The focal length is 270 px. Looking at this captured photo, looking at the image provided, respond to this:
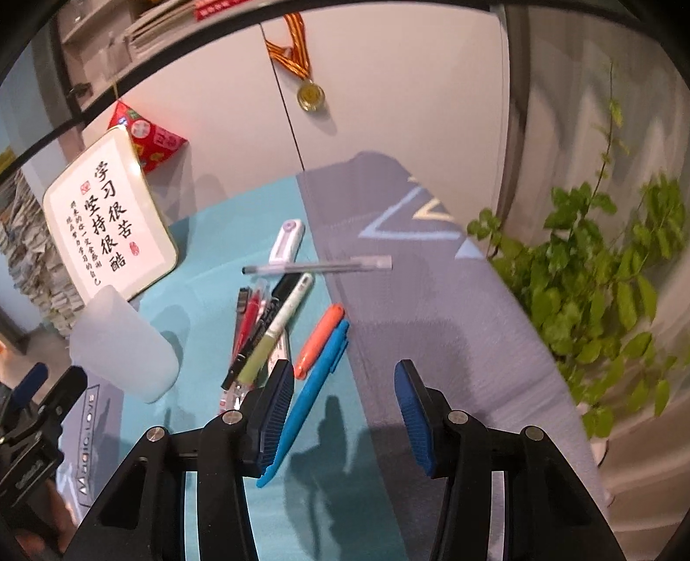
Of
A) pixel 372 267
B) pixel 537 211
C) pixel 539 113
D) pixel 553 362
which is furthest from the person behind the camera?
pixel 537 211

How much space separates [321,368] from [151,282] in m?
0.291

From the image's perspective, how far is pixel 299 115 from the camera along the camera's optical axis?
48.7cm

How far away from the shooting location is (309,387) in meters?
0.178

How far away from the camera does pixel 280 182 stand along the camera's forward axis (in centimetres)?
41.9

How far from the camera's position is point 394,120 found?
51.7 cm

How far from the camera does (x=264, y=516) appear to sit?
0.121 m

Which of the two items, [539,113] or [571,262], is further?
[539,113]

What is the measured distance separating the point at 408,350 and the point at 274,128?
20.78 inches

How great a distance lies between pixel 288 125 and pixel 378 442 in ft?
1.895

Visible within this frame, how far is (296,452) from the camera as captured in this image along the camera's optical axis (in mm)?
154

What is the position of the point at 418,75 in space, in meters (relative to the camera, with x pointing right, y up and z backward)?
(0.156, 0.443, -0.438)

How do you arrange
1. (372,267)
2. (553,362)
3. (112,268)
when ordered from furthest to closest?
(112,268) → (372,267) → (553,362)

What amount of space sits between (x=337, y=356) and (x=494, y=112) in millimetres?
685

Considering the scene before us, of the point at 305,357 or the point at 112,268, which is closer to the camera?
the point at 305,357

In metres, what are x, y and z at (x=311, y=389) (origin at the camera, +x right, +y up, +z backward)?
(-0.024, -0.076, -0.178)

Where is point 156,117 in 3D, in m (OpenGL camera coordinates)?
(-0.411, 0.366, -0.401)

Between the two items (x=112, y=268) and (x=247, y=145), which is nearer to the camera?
(x=112, y=268)

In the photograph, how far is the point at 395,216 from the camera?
30.0 cm

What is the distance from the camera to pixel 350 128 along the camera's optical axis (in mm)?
525

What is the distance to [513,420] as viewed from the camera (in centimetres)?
13.7

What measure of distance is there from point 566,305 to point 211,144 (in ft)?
2.481

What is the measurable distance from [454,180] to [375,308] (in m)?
0.577
